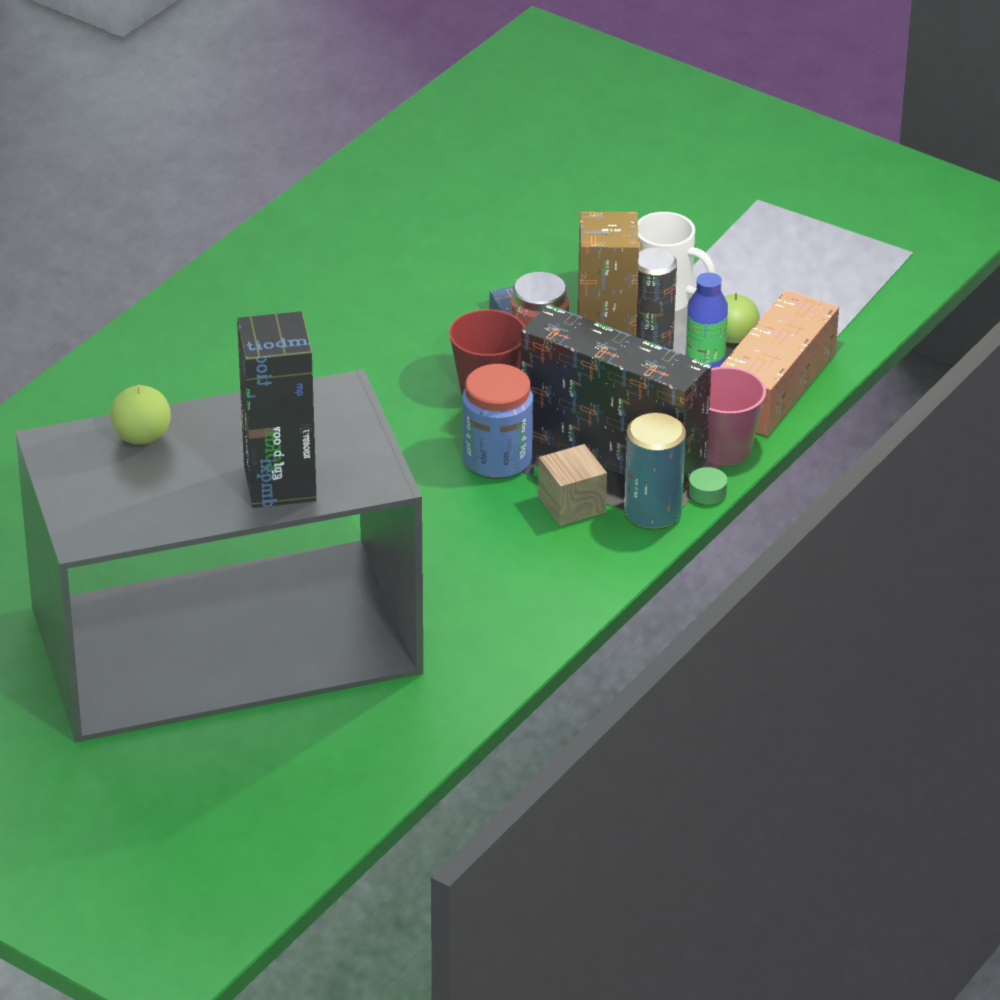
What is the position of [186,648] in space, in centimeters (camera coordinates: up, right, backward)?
(-16.3, -34.3, -414.3)

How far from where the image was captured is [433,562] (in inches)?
168.15

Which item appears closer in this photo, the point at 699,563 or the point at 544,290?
the point at 544,290

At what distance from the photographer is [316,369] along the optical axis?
4550 mm

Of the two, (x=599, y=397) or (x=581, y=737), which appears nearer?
(x=581, y=737)

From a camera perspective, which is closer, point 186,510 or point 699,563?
point 186,510

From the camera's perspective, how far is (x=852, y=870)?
412.8 centimetres

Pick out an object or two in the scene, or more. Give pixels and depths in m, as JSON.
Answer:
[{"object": "jar", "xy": [497, 421], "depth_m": 4.326}, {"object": "can", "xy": [654, 470], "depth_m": 4.256}]

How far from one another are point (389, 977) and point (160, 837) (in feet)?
2.534

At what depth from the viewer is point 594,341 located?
4.338m

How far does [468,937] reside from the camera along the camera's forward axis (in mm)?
3359

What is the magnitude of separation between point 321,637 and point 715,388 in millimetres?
589

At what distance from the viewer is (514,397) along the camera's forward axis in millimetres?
4319

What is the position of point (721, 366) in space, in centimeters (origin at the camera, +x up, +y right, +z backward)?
(15.7, 26.0, -443.8)

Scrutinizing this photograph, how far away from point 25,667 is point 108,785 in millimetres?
214

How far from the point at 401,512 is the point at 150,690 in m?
0.337

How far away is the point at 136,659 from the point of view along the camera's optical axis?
162.52 inches

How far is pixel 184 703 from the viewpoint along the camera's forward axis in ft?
13.363
